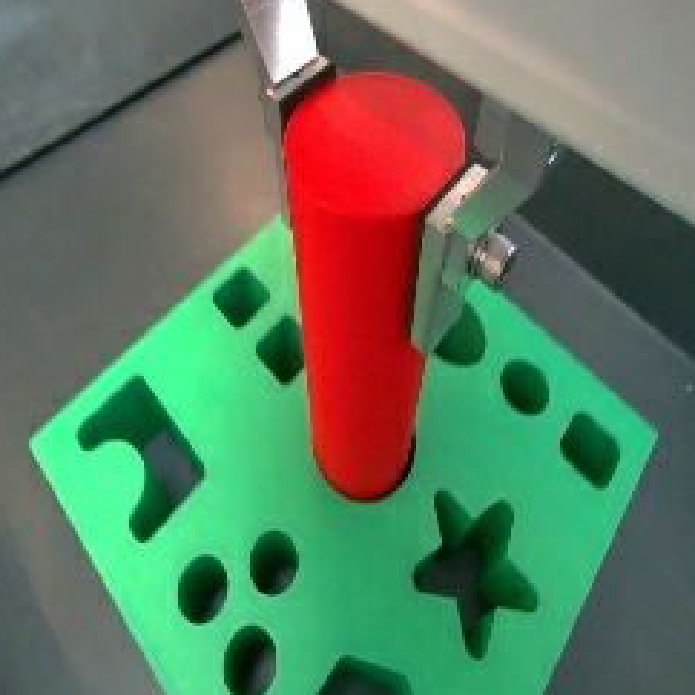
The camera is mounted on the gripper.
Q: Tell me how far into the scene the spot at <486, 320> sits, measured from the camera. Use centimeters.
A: The depth is 26.2 centimeters.
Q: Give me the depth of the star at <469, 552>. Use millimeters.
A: 254 millimeters, roughly.
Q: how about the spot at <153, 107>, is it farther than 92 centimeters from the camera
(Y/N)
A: N
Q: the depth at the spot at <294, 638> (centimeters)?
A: 18.6 centimeters.
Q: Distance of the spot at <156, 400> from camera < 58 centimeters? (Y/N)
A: Y
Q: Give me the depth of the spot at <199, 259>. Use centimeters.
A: Its depth is about 34.2 centimeters.
